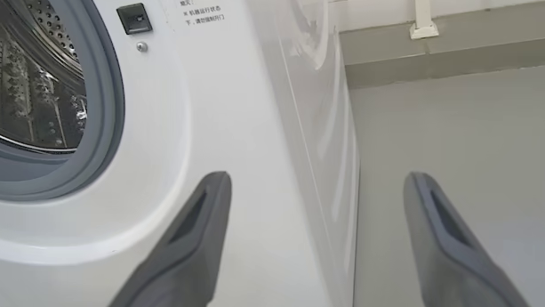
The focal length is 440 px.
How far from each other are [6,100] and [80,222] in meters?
0.265

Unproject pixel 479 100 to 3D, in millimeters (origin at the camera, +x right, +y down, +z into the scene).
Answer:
(474, -120, 958)

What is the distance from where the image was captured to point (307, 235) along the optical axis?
409 millimetres

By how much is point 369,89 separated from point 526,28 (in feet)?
1.387

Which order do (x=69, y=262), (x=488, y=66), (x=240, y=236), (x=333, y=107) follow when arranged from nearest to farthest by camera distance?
(x=240, y=236), (x=69, y=262), (x=333, y=107), (x=488, y=66)

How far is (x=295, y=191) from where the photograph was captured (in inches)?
14.99

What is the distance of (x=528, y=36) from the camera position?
0.991 m

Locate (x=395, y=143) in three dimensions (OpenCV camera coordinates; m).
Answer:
(0.259, -0.019, 0.901)

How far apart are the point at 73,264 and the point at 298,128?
30.4cm

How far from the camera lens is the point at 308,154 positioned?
1.355 ft

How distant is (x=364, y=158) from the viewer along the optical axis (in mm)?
886

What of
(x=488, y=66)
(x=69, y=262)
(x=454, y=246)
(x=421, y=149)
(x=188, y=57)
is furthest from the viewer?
(x=488, y=66)

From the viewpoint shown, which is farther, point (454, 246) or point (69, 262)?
point (69, 262)

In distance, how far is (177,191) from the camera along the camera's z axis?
1.333ft

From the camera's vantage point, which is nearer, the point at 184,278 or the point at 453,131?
the point at 184,278

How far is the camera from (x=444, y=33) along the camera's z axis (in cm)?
109.7

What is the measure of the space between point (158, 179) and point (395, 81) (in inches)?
32.61

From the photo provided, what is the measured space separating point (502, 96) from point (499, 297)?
101.6cm

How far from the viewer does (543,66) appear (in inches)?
39.99

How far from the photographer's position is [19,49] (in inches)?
27.17

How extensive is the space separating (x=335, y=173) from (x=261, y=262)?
168mm

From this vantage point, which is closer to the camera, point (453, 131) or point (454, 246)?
point (454, 246)

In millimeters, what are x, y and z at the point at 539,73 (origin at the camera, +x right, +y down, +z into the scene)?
(644, -190, 992)
